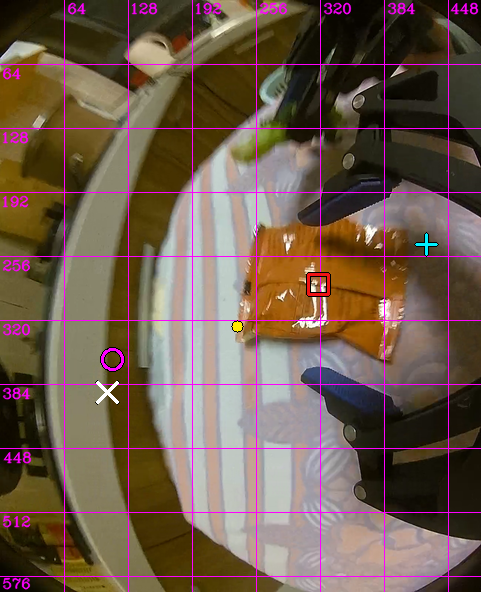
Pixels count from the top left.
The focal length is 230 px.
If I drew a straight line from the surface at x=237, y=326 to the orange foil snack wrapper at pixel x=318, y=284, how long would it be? Straight line: 6 cm.
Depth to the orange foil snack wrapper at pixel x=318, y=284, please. Close to 12 cm.
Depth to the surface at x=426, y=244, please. 10 cm from the camera.
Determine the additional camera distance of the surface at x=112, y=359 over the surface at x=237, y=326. About 3 cm.
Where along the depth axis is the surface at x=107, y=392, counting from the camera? Maybe 17 cm.
